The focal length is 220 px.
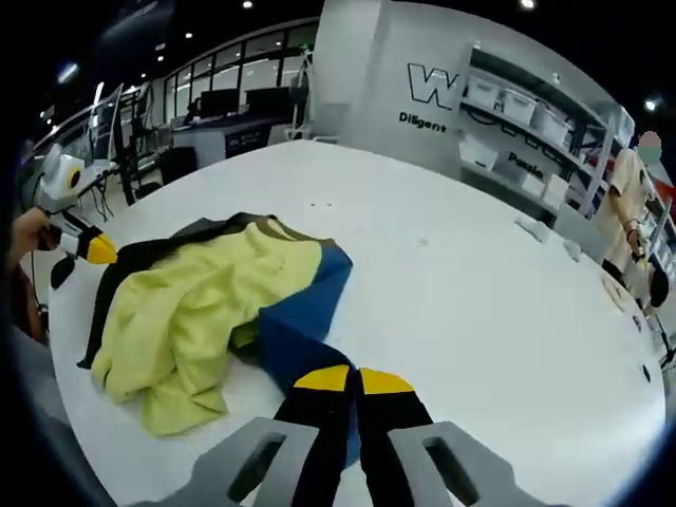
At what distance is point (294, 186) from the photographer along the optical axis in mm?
498

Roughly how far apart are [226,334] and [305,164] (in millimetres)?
607

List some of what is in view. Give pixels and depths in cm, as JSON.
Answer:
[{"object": "table", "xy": [475, 318], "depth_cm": 26.7}, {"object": "garment", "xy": [200, 306], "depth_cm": 17.2}, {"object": "blue sleeve", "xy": [307, 306], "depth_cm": 21.5}]

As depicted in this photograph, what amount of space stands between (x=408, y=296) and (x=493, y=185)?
2.297 metres

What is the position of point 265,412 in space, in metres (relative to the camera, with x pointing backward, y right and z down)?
(-0.152, -0.074, 0.130)

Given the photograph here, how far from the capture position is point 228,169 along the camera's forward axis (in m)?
0.568

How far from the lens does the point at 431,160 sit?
2166 millimetres

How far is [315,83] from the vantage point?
1.793 metres

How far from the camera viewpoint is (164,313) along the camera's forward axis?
0.471ft

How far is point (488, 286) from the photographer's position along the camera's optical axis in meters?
0.321

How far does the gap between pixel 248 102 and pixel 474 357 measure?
3952mm

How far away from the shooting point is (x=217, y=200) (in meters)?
0.414

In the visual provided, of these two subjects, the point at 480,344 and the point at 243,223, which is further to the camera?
the point at 243,223

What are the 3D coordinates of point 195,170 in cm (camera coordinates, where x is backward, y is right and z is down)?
(-181.3, -166.0, -100.4)

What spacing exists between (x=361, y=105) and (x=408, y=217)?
2174 mm

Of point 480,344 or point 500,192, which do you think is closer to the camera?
point 480,344

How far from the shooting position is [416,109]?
1905 millimetres

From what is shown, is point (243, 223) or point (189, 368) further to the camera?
point (243, 223)
